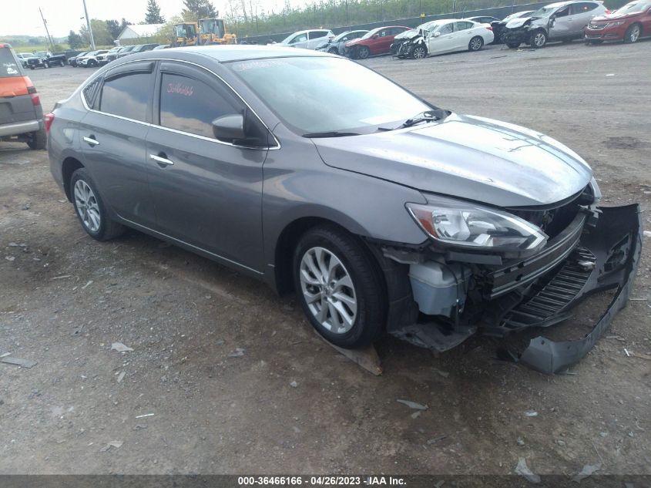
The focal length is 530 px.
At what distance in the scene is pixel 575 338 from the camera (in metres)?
3.35

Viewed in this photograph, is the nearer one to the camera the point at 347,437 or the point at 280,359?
the point at 347,437

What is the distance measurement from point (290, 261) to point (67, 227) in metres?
3.56

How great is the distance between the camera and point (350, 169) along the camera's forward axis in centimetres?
305

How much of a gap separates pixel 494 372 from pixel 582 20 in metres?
23.3

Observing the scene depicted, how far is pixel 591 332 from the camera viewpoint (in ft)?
9.81

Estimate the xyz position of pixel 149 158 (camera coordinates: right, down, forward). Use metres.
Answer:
(-1.40, -0.68, 4.22)

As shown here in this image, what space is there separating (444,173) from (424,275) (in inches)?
22.8

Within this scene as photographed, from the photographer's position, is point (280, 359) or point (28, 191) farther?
point (28, 191)

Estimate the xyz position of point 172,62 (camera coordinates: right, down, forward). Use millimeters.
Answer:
(-1197, -1421, 4184)

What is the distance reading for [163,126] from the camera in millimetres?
4176

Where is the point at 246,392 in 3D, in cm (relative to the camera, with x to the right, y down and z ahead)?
(-46, 86, 309)

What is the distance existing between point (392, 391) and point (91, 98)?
4024 mm

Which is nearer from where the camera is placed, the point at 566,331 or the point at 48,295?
the point at 566,331

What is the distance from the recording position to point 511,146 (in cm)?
343

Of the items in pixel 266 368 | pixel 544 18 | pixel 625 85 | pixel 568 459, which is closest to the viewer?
pixel 568 459

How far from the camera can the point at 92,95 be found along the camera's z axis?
16.8ft

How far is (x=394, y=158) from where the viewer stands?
3.05 metres

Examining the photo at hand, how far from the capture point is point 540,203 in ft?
9.35

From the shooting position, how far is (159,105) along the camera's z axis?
4.25m

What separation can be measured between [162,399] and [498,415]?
6.11ft

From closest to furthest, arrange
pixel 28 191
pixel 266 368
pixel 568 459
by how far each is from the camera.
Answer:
pixel 568 459, pixel 266 368, pixel 28 191

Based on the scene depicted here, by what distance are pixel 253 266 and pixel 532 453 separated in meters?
2.06
